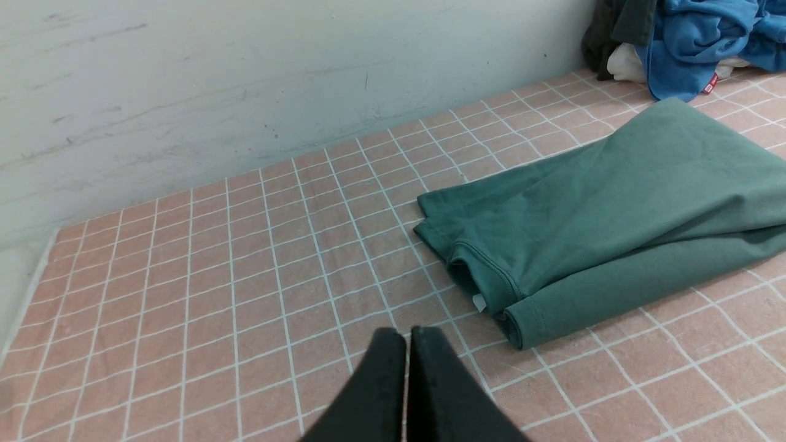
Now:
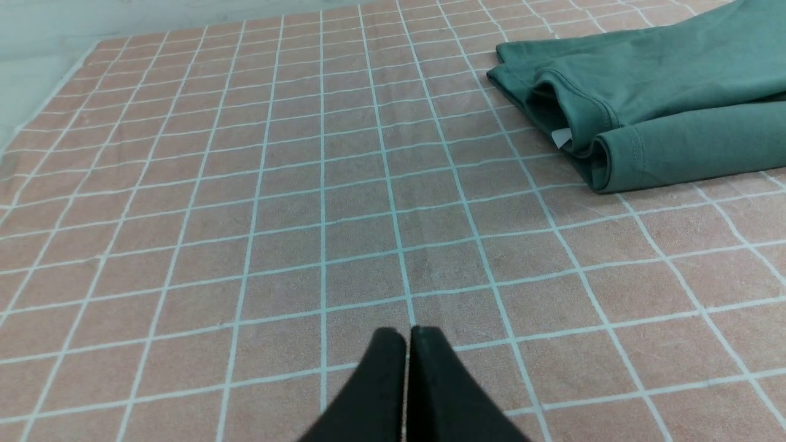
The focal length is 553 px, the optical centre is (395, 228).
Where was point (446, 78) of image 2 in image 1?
[380, 236]
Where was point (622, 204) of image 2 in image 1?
[537, 358]
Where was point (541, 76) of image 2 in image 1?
[456, 250]
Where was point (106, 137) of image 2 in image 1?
[89, 346]
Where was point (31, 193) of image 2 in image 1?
[34, 422]
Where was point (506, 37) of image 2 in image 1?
[424, 183]
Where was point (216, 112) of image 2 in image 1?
[185, 302]
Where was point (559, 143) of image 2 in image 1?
[479, 308]
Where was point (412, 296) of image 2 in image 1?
out of view
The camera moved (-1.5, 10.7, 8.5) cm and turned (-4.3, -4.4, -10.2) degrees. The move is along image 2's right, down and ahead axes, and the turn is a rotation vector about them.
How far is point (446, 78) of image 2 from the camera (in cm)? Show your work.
In image 1: (380, 236)
Lens distortion: small
With the camera's turn undone = (380, 236) rotated by (4.3, 4.4, 10.2) degrees = (425, 196)
Shift in y = 196 − 78 = 118 px
Pixels from centre = 196 − 228 = -32 px
Depth = (focal length × move down − pixels from centre × move ahead) / shift = (553 × 10.7 − (-32) × 8.5) / 118 = (5917.1 − (-272)) / 118 = 6189.1 / 118 = 52.5 cm
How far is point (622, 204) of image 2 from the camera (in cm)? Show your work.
In image 1: (537, 358)
Lens distortion: small
With the camera's turn undone = (537, 358) rotated by (4.3, 4.4, 10.2) degrees = (558, 344)
Shift in y = 344 − 204 = 140 px
Pixels from centre = 344 − 228 = 116 px
Depth = (focal length × move down − pixels from centre × move ahead) / shift = (553 × 10.7 − 116 × 8.5) / 140 = (5917.1 − 986) / 140 = 4931.1 / 140 = 35.2 cm
